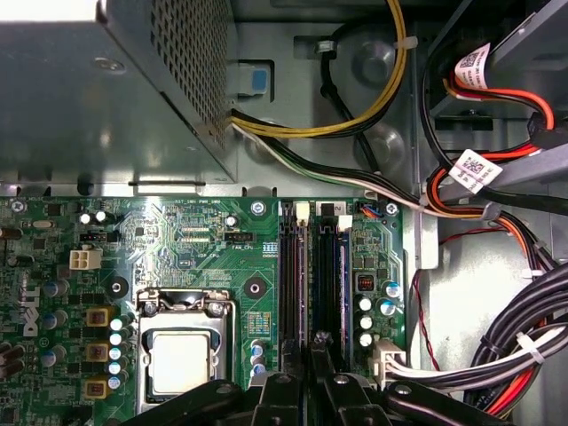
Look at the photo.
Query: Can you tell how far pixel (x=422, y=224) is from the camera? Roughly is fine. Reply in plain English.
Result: About 198 mm from the camera.
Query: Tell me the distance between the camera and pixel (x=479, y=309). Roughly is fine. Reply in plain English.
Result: 206 mm from the camera.
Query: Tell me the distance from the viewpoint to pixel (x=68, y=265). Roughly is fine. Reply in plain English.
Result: 188 mm from the camera.
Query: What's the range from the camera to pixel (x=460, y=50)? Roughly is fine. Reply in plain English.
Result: That's 144 mm.
